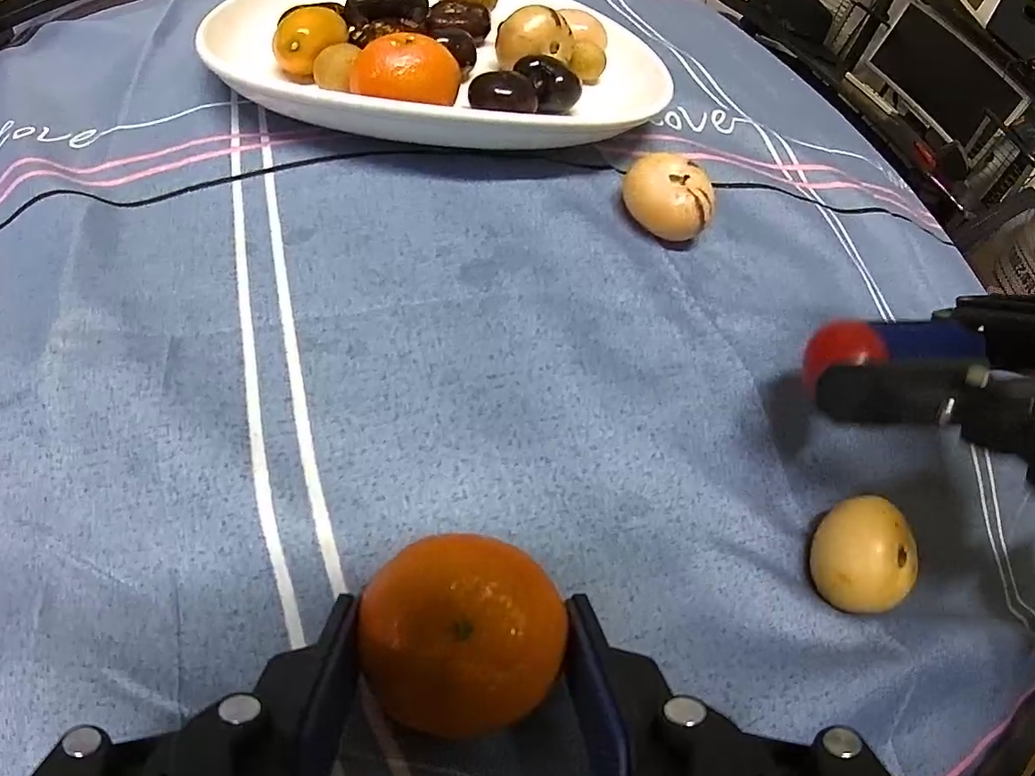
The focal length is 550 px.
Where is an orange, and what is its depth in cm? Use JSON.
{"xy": [462, 626], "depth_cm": 9.9}
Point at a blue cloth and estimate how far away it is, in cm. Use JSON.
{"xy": [81, 453], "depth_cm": 13.0}
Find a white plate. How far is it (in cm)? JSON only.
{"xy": [234, 36], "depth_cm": 21.2}
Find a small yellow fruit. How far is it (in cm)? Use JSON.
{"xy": [863, 562], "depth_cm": 12.4}
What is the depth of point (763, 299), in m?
0.205
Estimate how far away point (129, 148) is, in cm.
18.9
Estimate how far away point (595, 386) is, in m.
0.169
